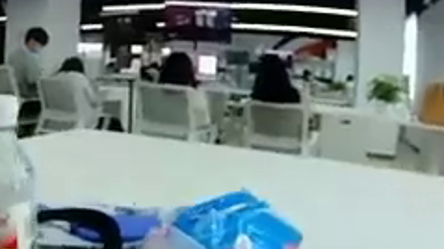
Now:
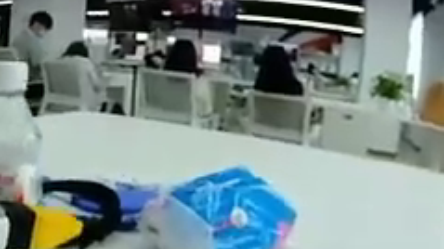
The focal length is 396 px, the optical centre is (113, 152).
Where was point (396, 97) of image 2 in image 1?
[393, 99]
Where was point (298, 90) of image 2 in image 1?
[295, 97]
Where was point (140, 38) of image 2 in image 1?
[135, 51]
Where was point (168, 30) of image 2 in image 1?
[162, 42]
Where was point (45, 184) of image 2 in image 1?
[41, 215]
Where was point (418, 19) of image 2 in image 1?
[412, 20]
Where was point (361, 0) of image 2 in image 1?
[354, 4]
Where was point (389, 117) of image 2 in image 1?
[387, 120]
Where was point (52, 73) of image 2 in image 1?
[48, 90]
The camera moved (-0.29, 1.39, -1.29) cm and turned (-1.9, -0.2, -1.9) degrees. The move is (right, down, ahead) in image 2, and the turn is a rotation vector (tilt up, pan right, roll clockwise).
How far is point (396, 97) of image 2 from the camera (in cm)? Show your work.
Same point in image 1: (393, 99)
Lens distortion: too large to triangulate
Depth ≈ 304.1 cm
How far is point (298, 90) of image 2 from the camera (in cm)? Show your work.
Same point in image 1: (295, 97)
Lens distortion: too large to triangulate
Depth ≈ 259.3 cm
